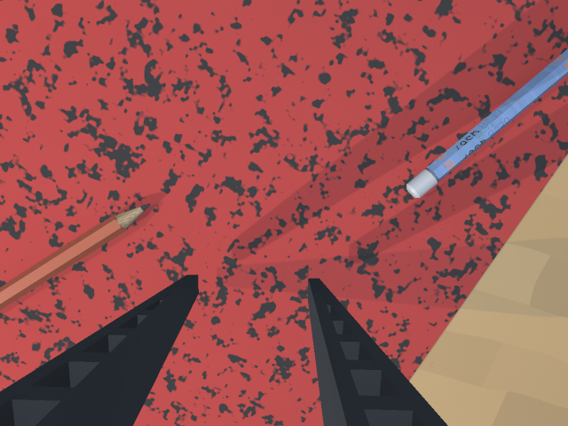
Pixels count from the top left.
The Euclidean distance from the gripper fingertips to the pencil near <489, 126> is 102 mm.
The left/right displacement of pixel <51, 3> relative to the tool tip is 70 mm to the left.
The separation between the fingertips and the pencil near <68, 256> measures 70 mm.
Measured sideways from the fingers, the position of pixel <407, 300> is 61 mm to the right.
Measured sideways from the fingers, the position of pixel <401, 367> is 61 mm to the right.
